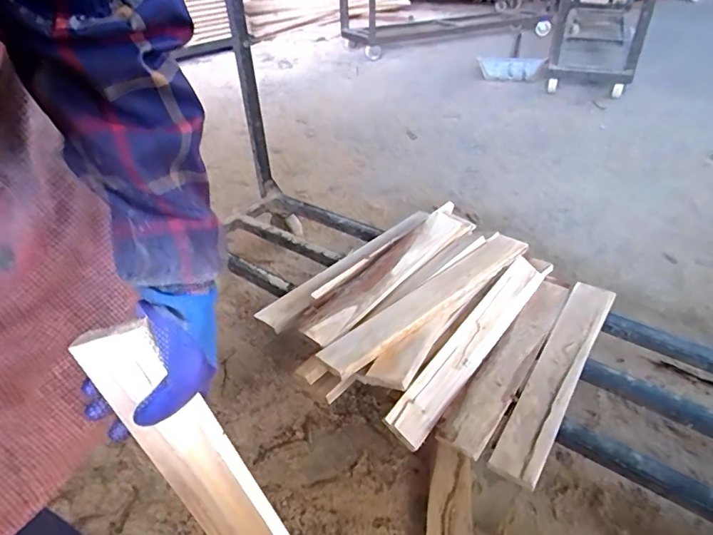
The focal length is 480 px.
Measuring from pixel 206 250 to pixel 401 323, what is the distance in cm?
55.7

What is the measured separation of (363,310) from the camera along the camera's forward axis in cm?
97.9

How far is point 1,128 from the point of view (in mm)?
455

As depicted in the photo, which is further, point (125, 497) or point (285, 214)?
point (285, 214)

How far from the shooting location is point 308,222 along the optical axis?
1.690 meters

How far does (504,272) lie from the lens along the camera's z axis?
105.3 centimetres

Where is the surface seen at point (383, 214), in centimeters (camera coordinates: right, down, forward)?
(10.3, -19.9, 180.8)

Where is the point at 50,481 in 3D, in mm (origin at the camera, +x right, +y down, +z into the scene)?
(-324, 226, 511)

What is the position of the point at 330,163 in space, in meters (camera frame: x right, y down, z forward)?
(-0.126, -0.502, 2.339)

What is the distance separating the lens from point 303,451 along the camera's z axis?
3.304 feet

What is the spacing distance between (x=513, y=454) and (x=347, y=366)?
300 mm

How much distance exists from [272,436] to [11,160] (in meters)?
0.763

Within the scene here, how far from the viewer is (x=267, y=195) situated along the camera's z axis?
159.6 centimetres

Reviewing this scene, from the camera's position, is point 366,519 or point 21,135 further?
point 366,519

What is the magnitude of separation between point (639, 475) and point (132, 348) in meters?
0.790

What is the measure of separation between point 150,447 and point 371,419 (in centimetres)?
65.7

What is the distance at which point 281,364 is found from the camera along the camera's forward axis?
119.4 cm

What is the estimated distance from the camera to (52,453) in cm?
51.3

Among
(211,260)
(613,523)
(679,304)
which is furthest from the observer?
(679,304)

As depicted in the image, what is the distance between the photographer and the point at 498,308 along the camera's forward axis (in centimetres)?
99.1

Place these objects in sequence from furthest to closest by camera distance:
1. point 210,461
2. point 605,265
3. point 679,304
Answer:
point 605,265 > point 679,304 > point 210,461

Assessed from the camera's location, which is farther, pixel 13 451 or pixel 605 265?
pixel 605 265

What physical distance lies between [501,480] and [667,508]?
29.9 cm
